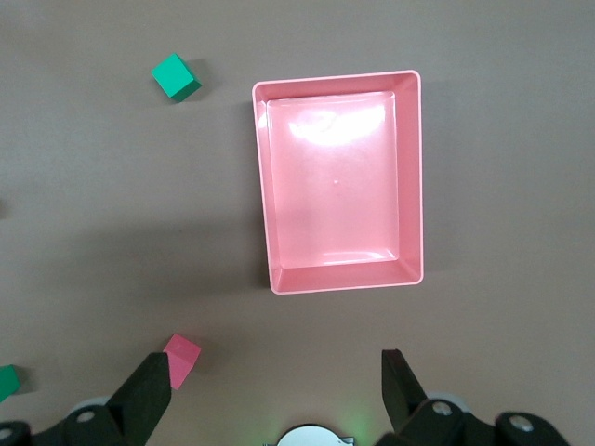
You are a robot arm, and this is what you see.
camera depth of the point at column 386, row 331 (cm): 68.7
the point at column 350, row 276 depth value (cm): 60.3
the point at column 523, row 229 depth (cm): 64.6
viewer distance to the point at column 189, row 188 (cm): 63.2
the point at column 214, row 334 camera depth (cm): 68.7
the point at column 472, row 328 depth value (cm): 68.6
